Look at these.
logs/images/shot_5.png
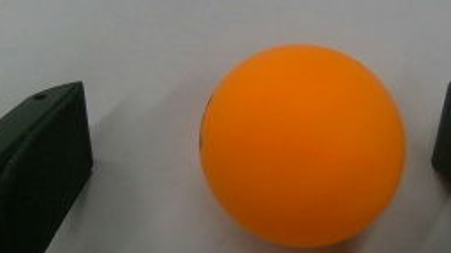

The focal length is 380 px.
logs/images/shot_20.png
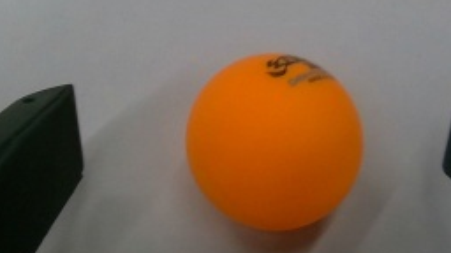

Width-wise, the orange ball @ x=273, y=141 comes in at 0.038 meters.
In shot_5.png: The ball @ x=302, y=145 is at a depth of 0.064 meters.
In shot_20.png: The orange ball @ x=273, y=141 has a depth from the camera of 0.074 meters.
